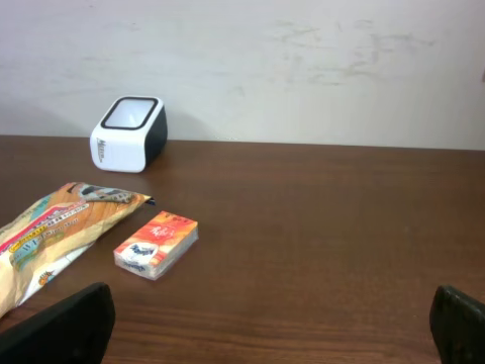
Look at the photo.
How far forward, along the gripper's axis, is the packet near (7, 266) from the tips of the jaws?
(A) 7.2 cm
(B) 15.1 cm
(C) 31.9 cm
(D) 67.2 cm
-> B
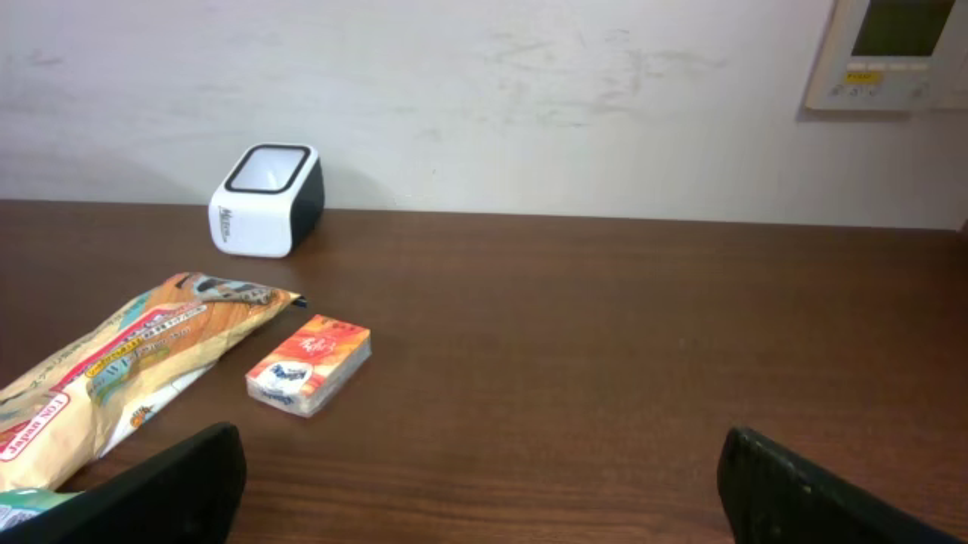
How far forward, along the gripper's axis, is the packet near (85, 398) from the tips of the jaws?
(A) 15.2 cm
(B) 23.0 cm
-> A
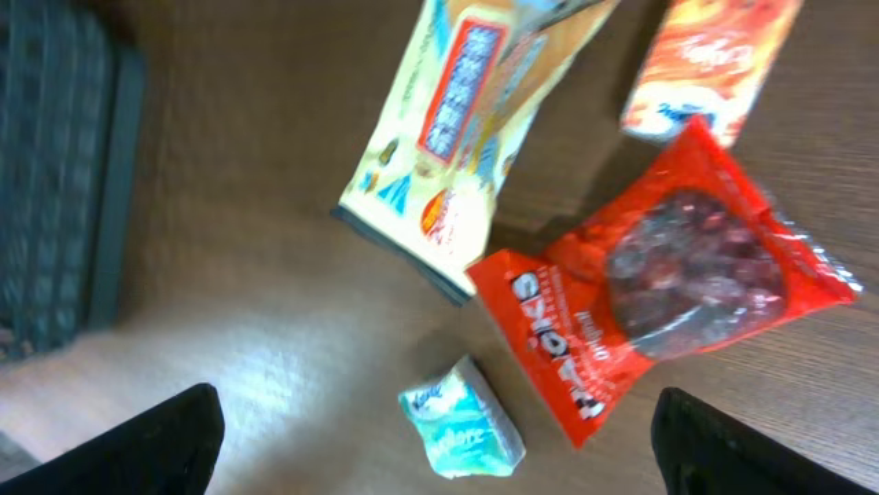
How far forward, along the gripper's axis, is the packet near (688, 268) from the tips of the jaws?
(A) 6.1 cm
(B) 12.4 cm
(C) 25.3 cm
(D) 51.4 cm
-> B
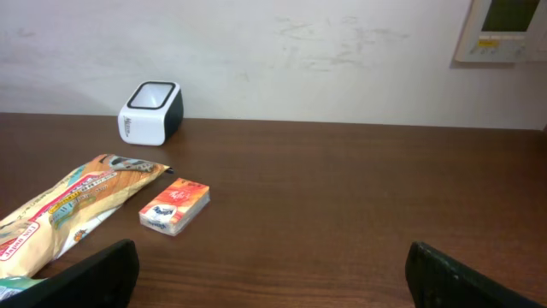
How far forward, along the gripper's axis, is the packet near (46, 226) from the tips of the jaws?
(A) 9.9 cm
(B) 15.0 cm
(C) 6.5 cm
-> B
